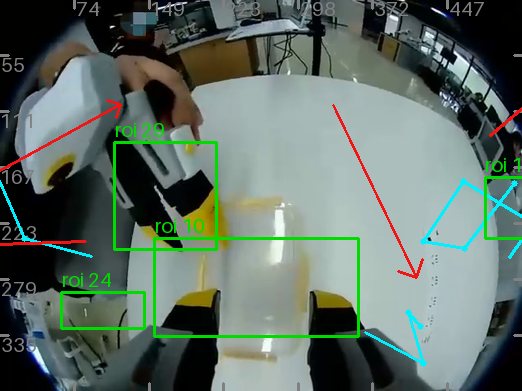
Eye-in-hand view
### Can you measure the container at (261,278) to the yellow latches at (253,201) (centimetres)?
I get 11.8 cm.

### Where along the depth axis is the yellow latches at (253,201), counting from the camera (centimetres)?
27.2 cm from the camera.

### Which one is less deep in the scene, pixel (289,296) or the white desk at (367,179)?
That's pixel (289,296).

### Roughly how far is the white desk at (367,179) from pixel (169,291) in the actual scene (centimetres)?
It's about 39.3 cm.

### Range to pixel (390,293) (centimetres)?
It's roughly 19.3 cm from the lens.

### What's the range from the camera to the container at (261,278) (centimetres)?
Roughly 23.0 cm from the viewpoint.

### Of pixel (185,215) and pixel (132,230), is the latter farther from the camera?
Yes

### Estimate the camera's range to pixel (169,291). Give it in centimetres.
It's about 23.2 cm away.

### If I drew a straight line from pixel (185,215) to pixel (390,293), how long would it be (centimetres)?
roughly 30.0 cm

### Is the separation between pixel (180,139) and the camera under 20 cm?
Yes

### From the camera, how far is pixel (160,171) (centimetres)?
Around 8.7 cm.

